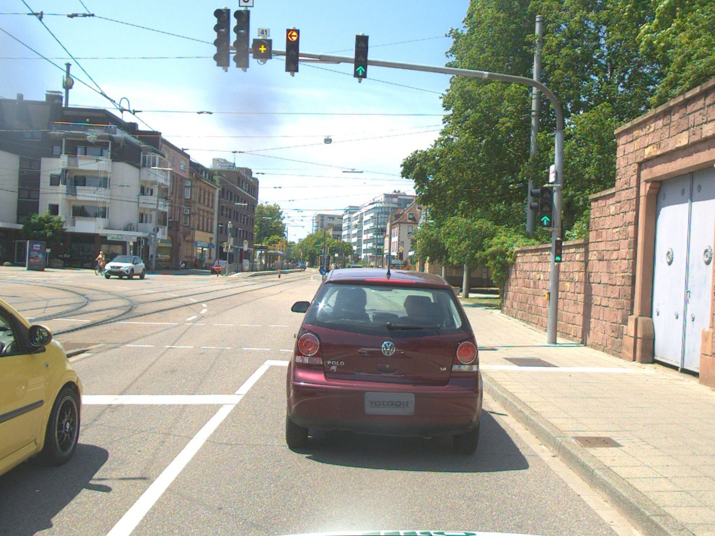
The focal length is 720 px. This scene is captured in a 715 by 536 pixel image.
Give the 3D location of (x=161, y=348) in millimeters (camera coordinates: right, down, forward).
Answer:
(-3366, 1309, 12501)

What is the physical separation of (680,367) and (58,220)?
64362mm

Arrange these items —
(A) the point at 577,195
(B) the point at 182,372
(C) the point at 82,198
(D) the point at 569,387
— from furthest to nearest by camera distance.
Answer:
(C) the point at 82,198, (A) the point at 577,195, (B) the point at 182,372, (D) the point at 569,387

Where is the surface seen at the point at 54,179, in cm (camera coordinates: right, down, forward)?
(-2956, -821, 7137)

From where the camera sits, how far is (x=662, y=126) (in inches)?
442

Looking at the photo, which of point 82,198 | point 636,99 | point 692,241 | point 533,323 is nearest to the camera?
point 692,241

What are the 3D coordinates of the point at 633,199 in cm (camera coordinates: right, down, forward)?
(479, -113, 1235)

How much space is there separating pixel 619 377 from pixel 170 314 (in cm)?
1370

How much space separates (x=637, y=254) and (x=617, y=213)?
3.87 ft

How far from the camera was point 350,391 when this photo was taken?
542 cm

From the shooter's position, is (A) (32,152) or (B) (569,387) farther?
(A) (32,152)

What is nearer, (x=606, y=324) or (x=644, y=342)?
(x=644, y=342)

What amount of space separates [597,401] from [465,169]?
1904 cm

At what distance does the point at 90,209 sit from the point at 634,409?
75.7 meters

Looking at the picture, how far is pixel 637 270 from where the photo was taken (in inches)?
478

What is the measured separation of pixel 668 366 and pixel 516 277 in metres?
10.5

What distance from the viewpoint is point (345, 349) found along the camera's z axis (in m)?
5.54

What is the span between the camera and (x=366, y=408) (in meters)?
5.54

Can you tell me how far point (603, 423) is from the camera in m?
6.73

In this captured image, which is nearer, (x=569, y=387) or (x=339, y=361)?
(x=339, y=361)

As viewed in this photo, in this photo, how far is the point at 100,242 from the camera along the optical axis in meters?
71.2

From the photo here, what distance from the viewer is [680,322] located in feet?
35.9

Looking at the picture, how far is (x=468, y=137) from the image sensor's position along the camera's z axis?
79.3ft
